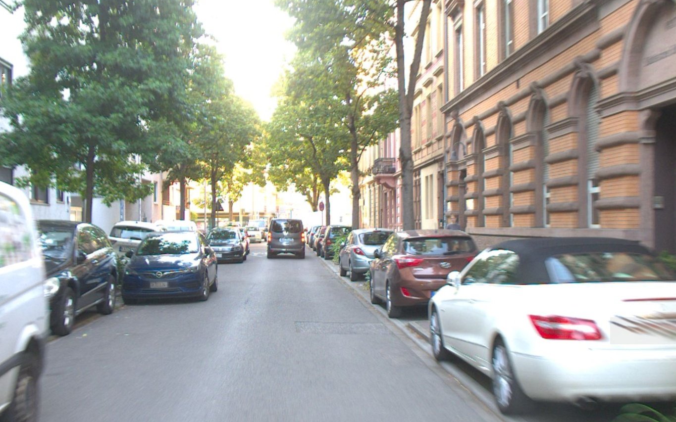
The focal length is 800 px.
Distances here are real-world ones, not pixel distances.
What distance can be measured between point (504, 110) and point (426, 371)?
661 inches

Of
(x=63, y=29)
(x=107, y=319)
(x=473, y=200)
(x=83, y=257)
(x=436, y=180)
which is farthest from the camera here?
(x=436, y=180)

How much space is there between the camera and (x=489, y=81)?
25616 millimetres

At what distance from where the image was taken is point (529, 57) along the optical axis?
71.0 ft

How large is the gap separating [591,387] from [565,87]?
1445 centimetres

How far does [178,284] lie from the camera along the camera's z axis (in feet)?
53.5

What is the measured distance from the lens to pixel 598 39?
1720 centimetres

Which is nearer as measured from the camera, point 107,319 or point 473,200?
point 107,319

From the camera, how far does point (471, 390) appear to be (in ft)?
25.3

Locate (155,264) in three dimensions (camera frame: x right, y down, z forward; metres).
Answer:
(-3.78, 1.06, 16.42)

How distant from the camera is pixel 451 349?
9.33m

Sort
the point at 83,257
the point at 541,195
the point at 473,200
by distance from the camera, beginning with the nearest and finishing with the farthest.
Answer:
the point at 83,257 < the point at 541,195 < the point at 473,200

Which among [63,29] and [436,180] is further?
[436,180]

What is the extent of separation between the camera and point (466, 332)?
8161 mm

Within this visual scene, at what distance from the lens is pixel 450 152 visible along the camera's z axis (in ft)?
105

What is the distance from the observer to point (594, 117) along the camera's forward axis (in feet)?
60.3

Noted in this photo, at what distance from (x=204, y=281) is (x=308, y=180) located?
51006 millimetres

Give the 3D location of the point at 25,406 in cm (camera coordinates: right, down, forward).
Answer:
(-221, 132, 552)

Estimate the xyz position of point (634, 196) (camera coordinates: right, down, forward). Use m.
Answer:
(5.51, -0.26, 15.16)

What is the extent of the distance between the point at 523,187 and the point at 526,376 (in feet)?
54.4

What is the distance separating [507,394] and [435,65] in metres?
30.0

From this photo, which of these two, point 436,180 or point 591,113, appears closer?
point 591,113

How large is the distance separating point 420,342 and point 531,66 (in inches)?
505
